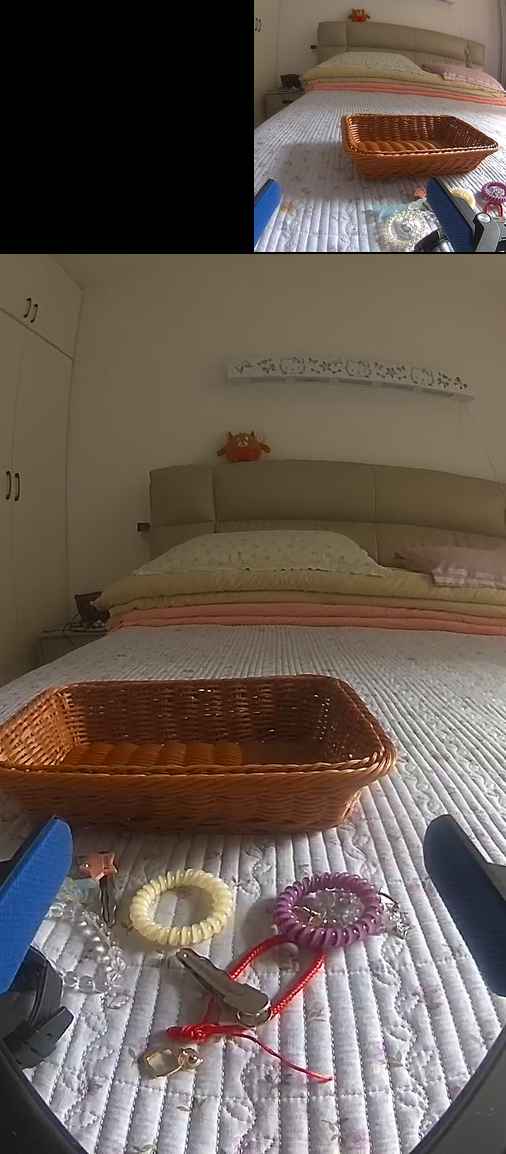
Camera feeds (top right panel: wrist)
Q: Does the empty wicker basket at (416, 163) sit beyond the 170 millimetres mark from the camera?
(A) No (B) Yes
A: B
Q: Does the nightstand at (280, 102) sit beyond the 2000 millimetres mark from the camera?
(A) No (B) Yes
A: A
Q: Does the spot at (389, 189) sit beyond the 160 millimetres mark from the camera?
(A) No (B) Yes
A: B
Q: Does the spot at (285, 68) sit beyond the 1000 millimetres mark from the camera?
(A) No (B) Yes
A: B
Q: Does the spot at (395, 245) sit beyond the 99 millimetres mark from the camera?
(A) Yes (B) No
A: A
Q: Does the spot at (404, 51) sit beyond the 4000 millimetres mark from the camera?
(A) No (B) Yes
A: A
